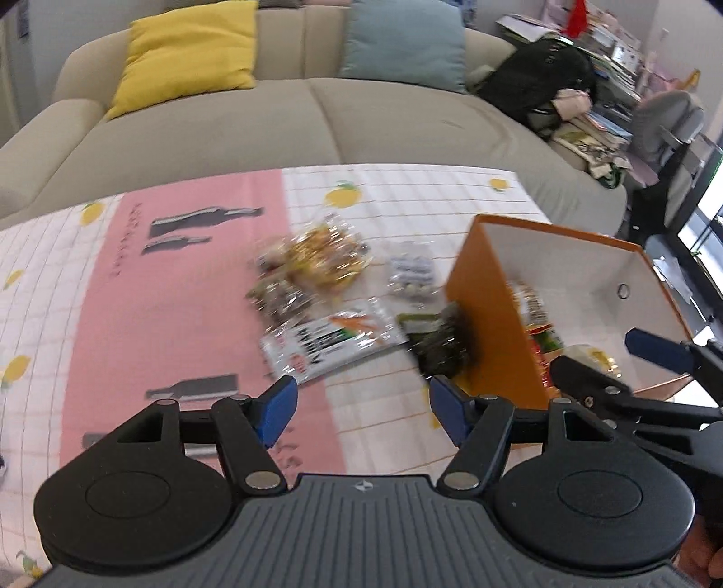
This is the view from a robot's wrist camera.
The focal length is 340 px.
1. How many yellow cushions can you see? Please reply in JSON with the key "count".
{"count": 1}
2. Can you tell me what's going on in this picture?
A black two-fingered gripper with blue pads faces several plastic packets and an open cardboard box on a patterned cloth, with a beige sofa behind.
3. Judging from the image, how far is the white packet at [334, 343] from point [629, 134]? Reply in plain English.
The real-world distance between the white packet at [334, 343] and point [629, 134] is approximately 49.5 inches.
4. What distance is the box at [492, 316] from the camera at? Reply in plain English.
Along the camera's viewing axis, the box at [492, 316] is 11.5 inches out.
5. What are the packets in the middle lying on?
A pink and white checked cloth with a fruit pattern
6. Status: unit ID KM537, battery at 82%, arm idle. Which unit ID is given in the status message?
KM537
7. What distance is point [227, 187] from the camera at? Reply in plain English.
The range from the camera to point [227, 187] is 19.4 inches.
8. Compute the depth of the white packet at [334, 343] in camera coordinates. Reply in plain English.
In this image, the depth of the white packet at [334, 343] is roughly 13.1 inches.
